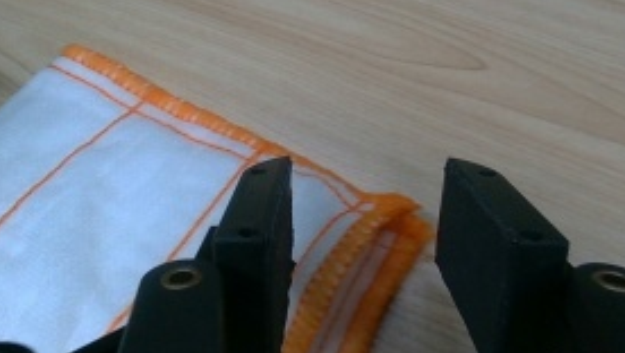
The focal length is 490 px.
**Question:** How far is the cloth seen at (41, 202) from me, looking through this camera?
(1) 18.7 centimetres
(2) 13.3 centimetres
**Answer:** (2) 13.3 centimetres

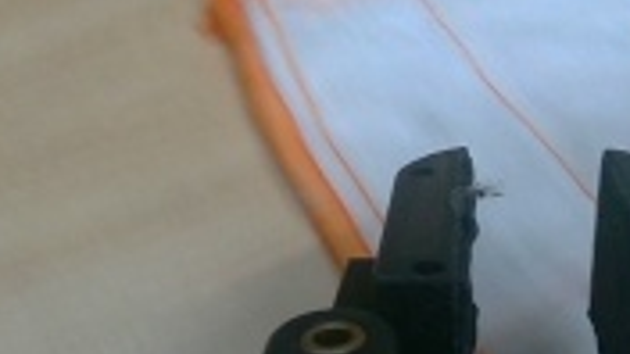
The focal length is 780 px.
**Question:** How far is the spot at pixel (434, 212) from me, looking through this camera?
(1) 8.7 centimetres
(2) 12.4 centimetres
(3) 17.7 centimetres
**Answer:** (1) 8.7 centimetres

